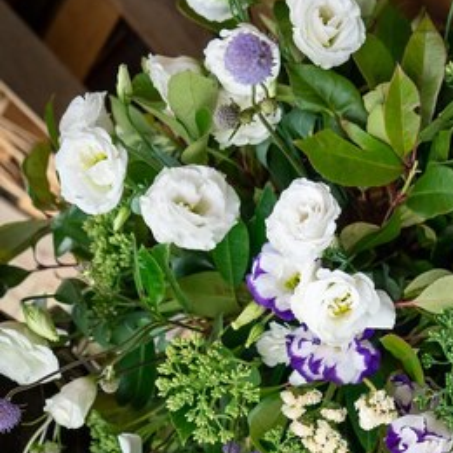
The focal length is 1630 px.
**Camera distance of the small white flower cluster @ (319, 432) in inches?**
44.5 inches

**Please report the distance between the lens and the white lisianthus flower @ (342, 305). Report lengths in inches.**
42.6 inches

**Which is nearer in depth, pixel (21, 61) or pixel (316, 281)?**
Pixel (316, 281)

**How far does pixel (243, 378) lie from the point of view of this shot in inches?**
44.6 inches

**If you measured straight from the white lisianthus flower @ (342, 305) to the small white flower cluster @ (319, 432) with a ruler, what would you get in inches?**
3.9 inches

**Find the depth of pixel (237, 312). Report lengths in inches.**
47.2 inches

